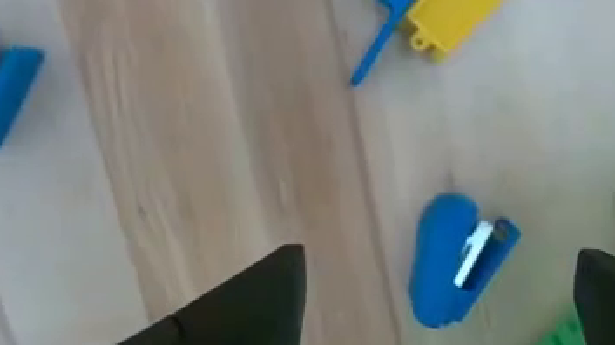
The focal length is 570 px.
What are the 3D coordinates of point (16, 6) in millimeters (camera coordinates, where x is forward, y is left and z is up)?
(176, 83, 48)

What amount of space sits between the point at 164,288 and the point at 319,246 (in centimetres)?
5.1

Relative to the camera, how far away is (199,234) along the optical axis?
18.3cm

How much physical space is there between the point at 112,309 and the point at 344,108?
98 mm

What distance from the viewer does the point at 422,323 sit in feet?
0.545

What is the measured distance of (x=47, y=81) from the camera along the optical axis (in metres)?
0.179

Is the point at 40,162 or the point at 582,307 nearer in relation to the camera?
the point at 582,307

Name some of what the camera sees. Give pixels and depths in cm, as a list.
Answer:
- small blue stapler [452, 262]: 16.2 cm

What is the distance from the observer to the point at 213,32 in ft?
0.562

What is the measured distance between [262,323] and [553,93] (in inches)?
4.90

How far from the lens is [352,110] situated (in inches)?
6.75

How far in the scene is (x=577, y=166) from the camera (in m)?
0.167

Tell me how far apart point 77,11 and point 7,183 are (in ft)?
0.187

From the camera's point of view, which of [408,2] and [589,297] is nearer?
[589,297]

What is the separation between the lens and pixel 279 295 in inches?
3.47

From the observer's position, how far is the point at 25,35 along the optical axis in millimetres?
177

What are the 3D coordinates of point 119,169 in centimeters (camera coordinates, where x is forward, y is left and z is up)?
(18.2, 5.6, 0.1)
